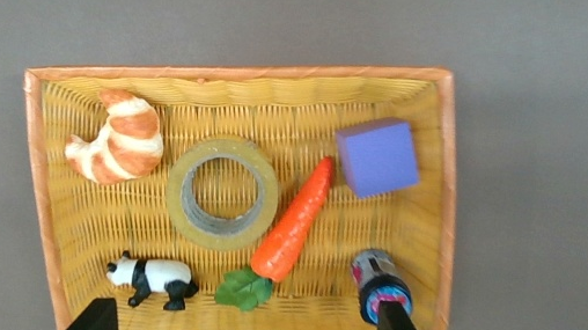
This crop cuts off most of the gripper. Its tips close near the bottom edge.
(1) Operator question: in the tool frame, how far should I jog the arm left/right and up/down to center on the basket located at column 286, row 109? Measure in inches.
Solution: right: 0.8, then up: 3.4
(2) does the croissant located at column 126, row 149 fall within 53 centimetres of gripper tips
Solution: Yes.
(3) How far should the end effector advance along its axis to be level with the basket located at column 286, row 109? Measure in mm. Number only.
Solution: 316
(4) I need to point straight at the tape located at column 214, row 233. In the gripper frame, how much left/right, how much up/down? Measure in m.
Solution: left: 0.051, then down: 0.037
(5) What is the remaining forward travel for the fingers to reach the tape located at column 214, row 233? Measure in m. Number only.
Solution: 0.279
